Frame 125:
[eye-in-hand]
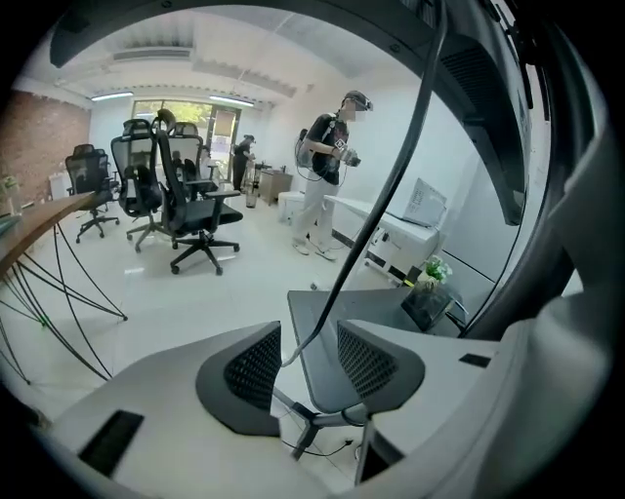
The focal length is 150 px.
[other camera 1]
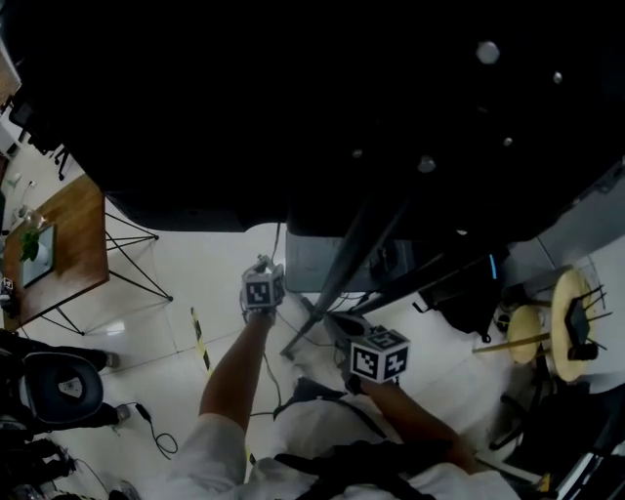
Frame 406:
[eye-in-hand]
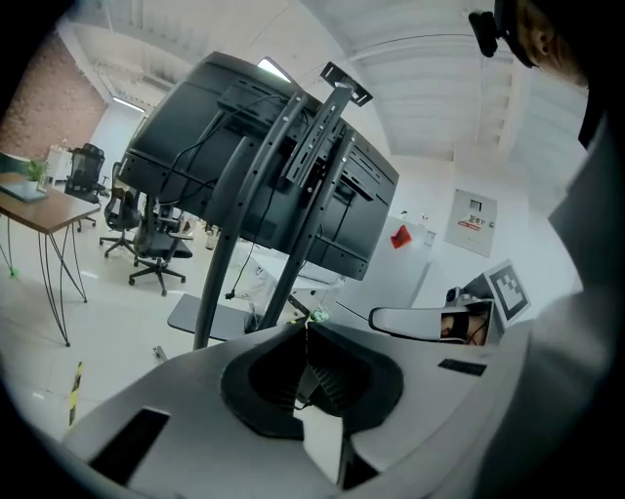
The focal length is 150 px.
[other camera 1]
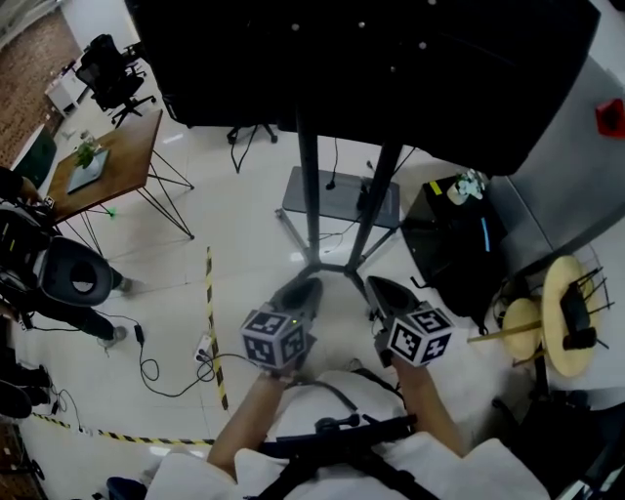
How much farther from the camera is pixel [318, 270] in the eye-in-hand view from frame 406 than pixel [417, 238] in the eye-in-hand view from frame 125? 0.74 m
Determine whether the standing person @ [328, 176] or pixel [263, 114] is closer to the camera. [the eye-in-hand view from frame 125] The standing person @ [328, 176]
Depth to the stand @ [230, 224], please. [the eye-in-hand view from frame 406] About 0.35 m
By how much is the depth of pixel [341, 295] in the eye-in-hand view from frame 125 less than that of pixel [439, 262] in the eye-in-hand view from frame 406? 0.78 m
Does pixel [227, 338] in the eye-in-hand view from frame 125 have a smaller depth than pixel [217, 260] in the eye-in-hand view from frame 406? Yes
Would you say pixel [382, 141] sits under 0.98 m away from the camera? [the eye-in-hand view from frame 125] No
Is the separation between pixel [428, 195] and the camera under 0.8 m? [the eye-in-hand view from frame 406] No
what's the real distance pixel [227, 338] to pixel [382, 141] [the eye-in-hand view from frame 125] About 2.39 m
